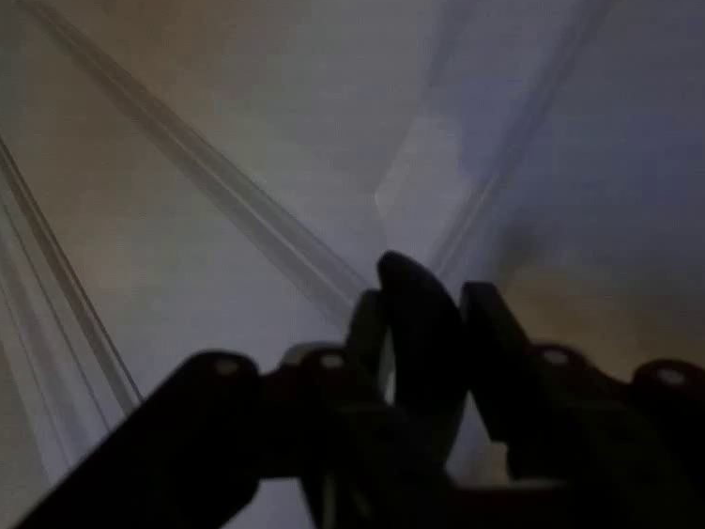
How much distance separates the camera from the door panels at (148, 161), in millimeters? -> 401
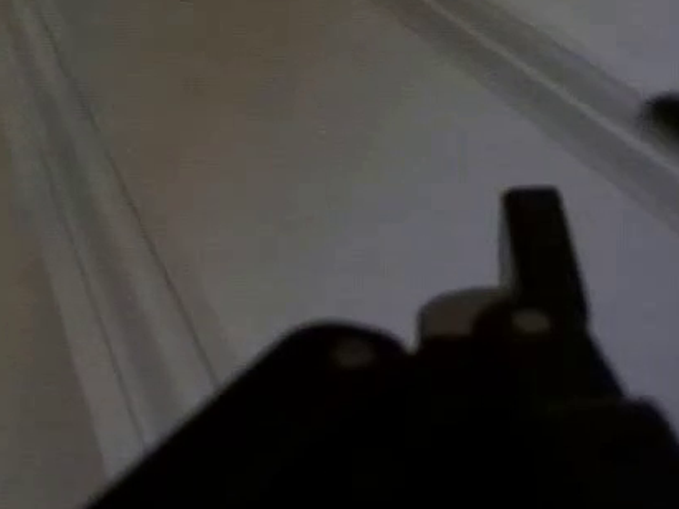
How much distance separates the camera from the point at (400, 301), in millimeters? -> 336
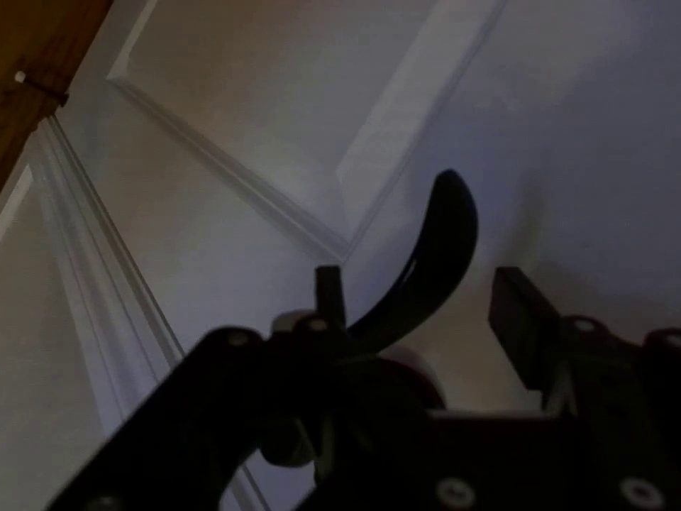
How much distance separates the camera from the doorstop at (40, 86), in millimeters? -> 853
